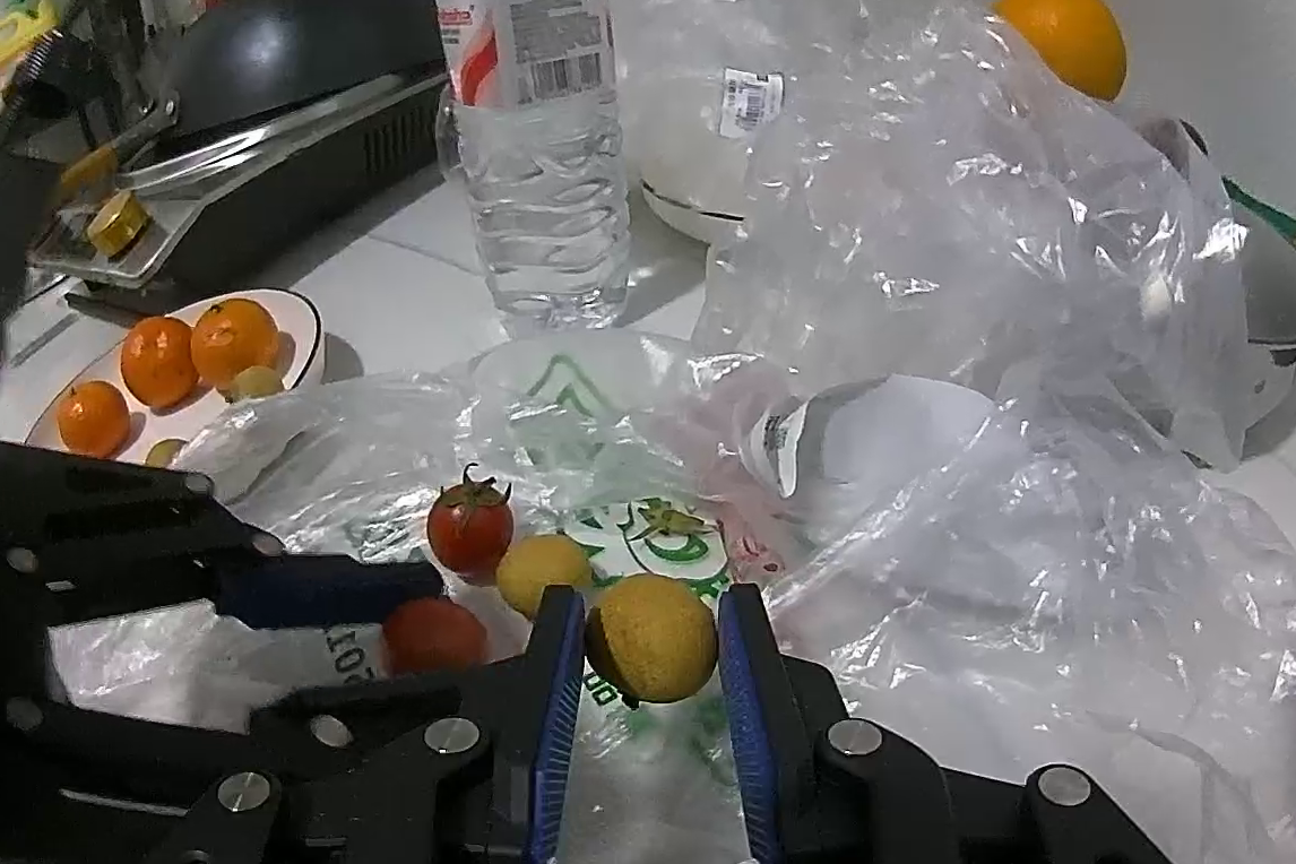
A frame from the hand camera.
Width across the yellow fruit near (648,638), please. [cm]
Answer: 2.4 cm
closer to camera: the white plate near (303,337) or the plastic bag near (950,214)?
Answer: the plastic bag
